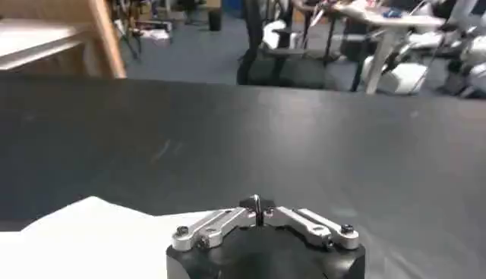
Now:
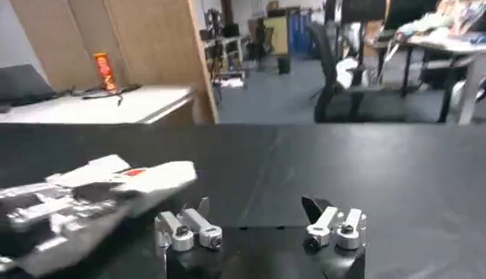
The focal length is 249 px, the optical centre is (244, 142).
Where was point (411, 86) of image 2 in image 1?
[332, 55]
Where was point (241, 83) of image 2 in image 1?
[166, 36]
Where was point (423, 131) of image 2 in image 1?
[332, 99]
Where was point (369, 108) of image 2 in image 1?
[291, 74]
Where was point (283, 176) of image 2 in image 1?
[150, 153]
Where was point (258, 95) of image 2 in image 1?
[184, 51]
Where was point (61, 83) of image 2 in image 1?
out of view
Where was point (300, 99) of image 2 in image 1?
[228, 60]
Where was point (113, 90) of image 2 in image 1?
out of view
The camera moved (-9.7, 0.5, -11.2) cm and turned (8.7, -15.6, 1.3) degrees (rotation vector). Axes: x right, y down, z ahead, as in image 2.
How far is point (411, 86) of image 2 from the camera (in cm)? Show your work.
Match in image 1: (332, 55)
Lens distortion: small
With the camera's turn undone = (332, 55) rotated by (-8.7, 15.6, -1.3) degrees = (411, 83)
Parallax in y = 83 − 86 = -3 px, too small to triangulate
Estimated depth ≈ 305.2 cm
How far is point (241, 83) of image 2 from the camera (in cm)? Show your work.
Match in image 1: (166, 36)
Lens distortion: small
With the camera's turn undone = (166, 36) rotated by (-8.7, 15.6, -1.3) degrees = (237, 83)
Parallax in x = 237 − 241 = -4 px, too small to triangulate
Estimated depth ≈ 452.9 cm
